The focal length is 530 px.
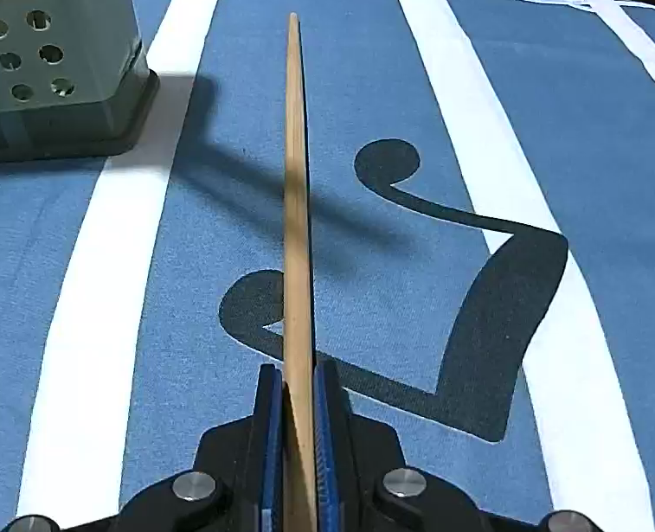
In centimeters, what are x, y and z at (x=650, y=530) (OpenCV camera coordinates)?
(8.2, 6.7, 10.5)

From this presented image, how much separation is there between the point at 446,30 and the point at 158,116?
15.2 centimetres

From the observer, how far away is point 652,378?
5.19 inches

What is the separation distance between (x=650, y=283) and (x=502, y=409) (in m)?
0.073

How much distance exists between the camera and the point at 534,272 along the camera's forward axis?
6.15 inches

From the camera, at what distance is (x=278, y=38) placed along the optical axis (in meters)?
0.246

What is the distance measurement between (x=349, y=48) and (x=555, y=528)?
223mm

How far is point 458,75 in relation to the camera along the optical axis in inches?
8.84

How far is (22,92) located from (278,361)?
138 mm

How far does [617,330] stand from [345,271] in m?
0.085

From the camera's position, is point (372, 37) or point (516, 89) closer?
point (516, 89)

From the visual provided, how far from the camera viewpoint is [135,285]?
153 mm

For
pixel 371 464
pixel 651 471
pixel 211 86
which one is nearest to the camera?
pixel 371 464

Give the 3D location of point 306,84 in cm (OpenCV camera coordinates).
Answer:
(-0.8, -7.8, 21.9)

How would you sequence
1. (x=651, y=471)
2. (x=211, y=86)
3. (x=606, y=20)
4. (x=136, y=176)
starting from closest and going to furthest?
1. (x=651, y=471)
2. (x=136, y=176)
3. (x=211, y=86)
4. (x=606, y=20)

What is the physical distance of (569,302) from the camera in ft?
0.489

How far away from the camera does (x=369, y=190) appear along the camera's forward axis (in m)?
0.178

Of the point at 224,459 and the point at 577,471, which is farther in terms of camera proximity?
the point at 577,471

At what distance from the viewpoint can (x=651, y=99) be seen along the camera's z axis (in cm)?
22.2

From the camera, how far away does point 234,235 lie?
6.51 inches

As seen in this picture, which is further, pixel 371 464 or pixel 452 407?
pixel 452 407

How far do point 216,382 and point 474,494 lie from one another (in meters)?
0.070

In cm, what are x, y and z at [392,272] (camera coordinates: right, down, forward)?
(1.9, 0.2, 15.7)
